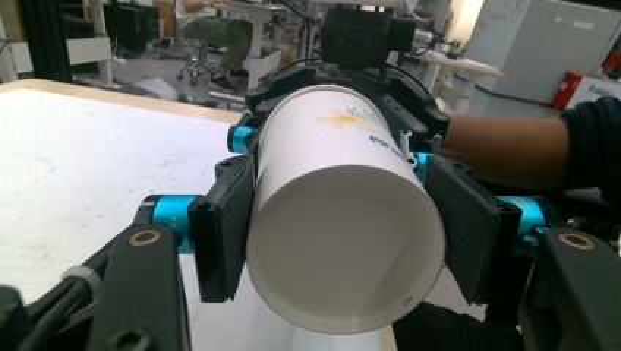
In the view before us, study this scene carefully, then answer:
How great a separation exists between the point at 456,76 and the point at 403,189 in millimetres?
3520

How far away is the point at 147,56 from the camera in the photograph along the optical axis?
12.068ft

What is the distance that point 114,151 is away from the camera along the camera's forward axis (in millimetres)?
360

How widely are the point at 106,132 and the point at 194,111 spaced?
0.167 meters

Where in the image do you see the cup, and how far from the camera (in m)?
(344, 220), 0.081 m

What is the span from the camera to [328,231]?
0.082 meters

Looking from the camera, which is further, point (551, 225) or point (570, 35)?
point (570, 35)

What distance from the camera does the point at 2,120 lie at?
37.8cm

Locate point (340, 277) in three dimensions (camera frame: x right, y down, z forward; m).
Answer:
(0.008, 0.027, 0.085)

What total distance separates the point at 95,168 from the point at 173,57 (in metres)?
4.068

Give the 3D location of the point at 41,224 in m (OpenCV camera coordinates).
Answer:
(-0.206, 0.038, 0.241)

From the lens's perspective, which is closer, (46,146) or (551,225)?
(551,225)

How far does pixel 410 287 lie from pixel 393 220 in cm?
2.1

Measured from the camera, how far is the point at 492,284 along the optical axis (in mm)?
75

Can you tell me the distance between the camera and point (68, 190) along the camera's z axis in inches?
11.10

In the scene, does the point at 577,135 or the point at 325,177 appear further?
the point at 577,135

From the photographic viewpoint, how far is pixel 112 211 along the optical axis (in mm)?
269

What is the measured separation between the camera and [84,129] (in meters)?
0.396
